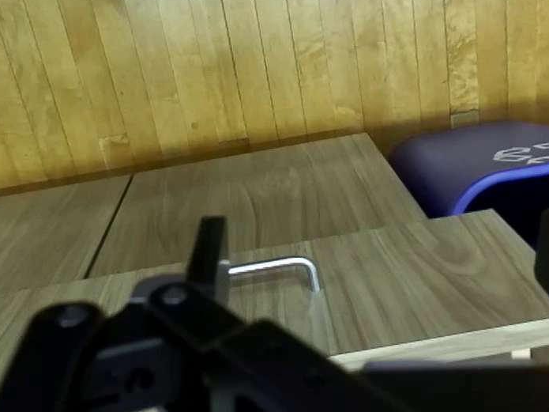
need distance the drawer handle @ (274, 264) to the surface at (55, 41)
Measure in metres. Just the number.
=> 0.819
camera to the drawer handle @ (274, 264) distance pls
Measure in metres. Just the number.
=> 0.419
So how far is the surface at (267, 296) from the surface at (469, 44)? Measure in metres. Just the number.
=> 0.854
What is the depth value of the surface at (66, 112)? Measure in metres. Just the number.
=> 1.098
